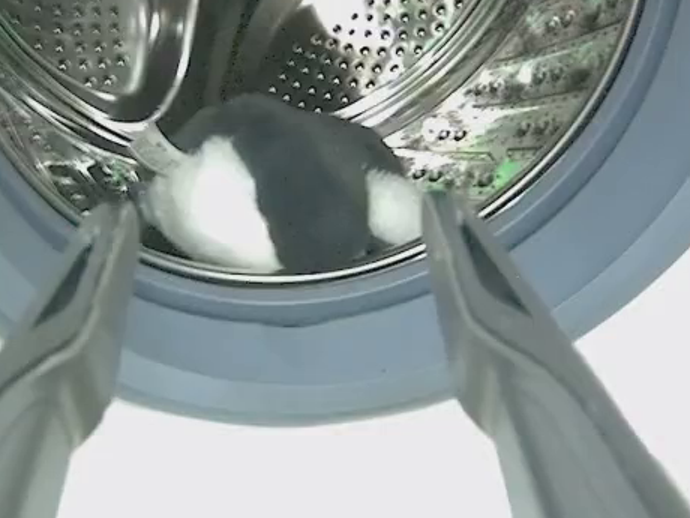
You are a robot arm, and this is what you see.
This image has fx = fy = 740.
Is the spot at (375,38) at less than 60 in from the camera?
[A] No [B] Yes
B
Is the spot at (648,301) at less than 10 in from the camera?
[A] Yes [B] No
B
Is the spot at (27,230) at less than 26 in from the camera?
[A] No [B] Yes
B
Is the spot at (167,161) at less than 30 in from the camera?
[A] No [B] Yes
B
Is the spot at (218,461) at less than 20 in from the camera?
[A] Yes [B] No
A
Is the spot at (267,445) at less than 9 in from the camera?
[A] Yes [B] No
B
